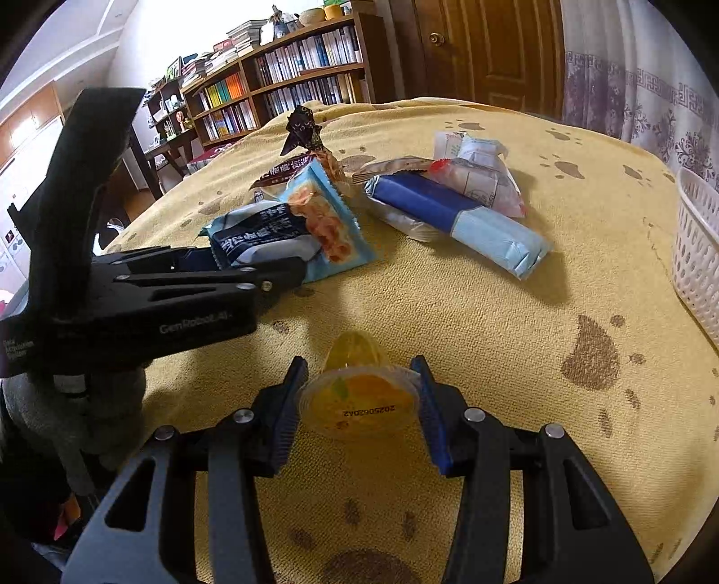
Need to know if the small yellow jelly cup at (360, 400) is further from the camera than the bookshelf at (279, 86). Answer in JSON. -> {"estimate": false}
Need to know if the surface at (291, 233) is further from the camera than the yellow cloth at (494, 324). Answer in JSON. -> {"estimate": true}
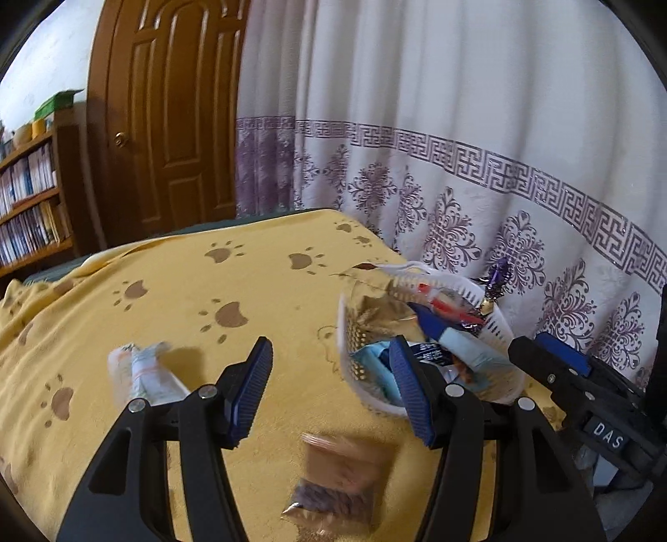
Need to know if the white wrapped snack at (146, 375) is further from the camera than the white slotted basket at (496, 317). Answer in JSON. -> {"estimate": false}
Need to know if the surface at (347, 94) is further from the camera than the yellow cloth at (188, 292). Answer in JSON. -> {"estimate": true}
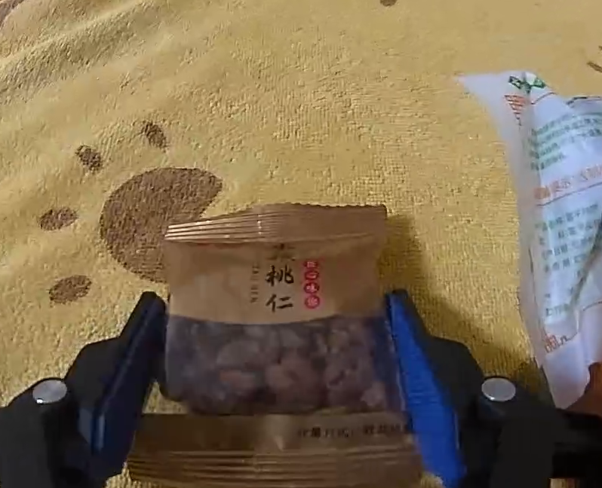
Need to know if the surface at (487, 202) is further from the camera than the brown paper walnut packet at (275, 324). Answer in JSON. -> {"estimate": true}
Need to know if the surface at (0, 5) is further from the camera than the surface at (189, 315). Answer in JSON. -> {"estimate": true}
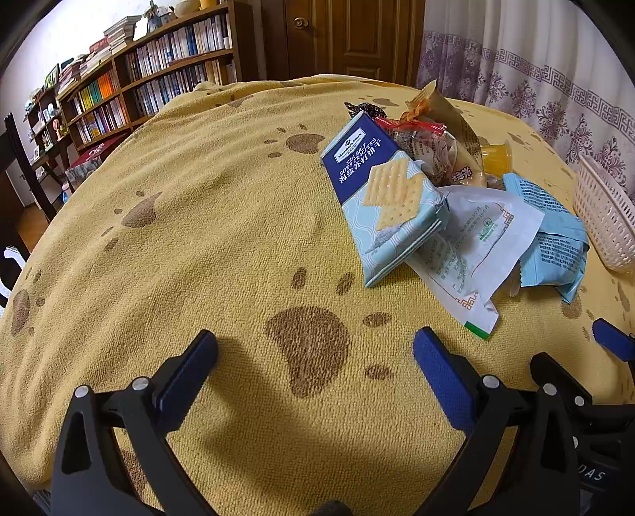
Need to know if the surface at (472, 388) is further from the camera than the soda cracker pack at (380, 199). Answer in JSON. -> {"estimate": false}
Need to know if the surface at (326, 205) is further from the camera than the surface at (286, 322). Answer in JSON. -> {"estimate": true}
